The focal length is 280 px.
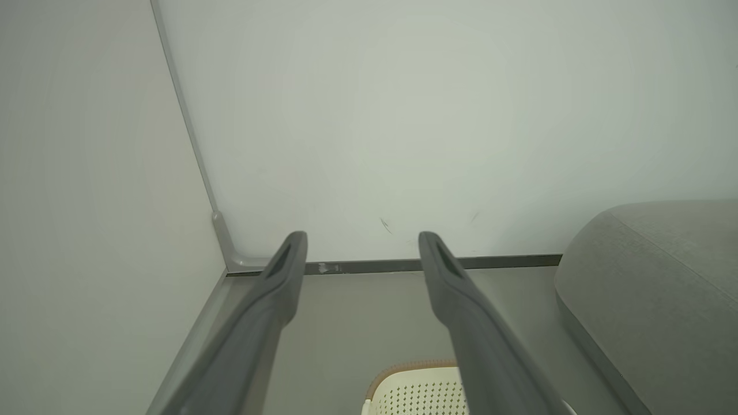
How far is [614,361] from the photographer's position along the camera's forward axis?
19.93 inches

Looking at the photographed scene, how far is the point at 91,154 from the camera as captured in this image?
43.5 centimetres

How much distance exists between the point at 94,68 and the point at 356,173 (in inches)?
22.07

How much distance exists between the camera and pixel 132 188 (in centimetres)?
51.8

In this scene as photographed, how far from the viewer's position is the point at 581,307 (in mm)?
593

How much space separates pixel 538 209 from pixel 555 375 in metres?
0.44

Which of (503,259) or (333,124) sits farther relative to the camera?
(503,259)

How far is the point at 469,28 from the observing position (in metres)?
0.62

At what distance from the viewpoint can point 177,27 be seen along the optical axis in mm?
622

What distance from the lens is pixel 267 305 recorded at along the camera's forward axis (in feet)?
0.24

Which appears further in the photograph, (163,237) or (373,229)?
(373,229)

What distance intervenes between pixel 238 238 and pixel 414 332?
586mm

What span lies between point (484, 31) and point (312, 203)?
610 millimetres

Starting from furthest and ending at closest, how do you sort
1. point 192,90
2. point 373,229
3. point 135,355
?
point 373,229
point 192,90
point 135,355

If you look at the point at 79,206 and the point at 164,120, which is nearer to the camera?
the point at 79,206

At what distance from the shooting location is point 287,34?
0.63 m

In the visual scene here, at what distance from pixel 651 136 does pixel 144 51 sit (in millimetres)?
1242

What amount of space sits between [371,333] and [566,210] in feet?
2.21

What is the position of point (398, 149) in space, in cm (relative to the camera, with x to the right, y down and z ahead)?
(8.0, -13.7, 75.5)

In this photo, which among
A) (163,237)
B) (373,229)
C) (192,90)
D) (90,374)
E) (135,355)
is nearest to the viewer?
(90,374)

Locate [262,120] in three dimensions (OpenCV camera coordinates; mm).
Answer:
(-273, -206, 720)

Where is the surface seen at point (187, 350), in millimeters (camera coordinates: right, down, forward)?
(-427, 351, 651)

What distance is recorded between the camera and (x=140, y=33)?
21.75 inches
